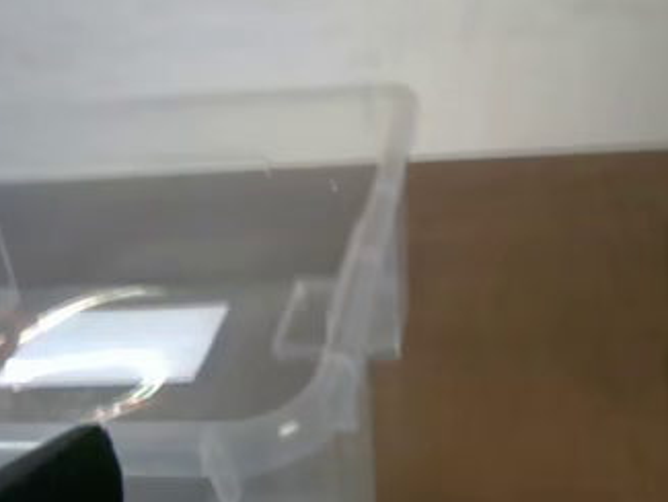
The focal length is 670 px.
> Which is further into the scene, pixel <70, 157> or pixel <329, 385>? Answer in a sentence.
Of the two, pixel <70, 157> and pixel <329, 385>, the farther is pixel <70, 157>.
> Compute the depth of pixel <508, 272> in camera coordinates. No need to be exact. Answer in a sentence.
Pixel <508, 272> sits 18 in from the camera.
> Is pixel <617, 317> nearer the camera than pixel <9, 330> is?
Yes
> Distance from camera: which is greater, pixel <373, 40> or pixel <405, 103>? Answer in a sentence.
Measured from the camera, the farther of pixel <373, 40> and pixel <405, 103> is pixel <373, 40>.
